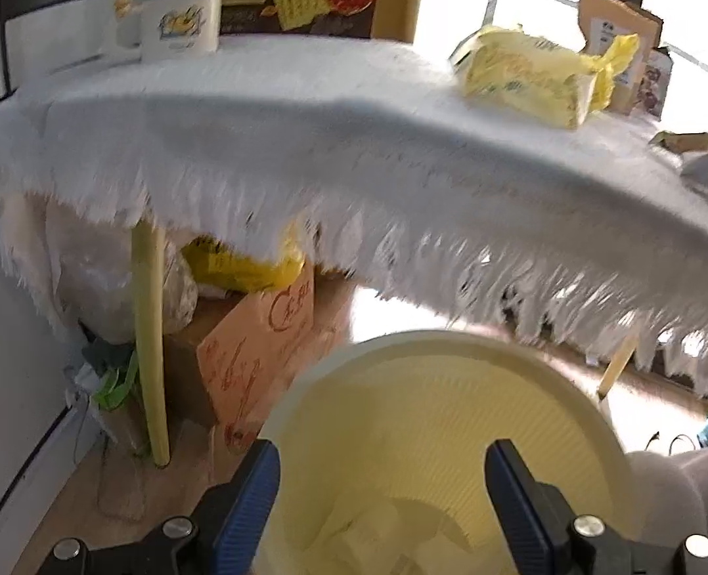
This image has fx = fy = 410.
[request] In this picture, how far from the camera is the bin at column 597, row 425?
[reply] 215 millimeters or so.
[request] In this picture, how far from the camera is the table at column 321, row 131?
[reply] 221 millimeters or so.
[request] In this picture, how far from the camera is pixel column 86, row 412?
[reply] 696 millimeters or so.
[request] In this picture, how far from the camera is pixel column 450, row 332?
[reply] 272 millimeters or so.
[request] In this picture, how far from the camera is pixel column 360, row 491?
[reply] 261 millimeters or so.
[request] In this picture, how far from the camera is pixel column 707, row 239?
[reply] 171 millimeters or so.
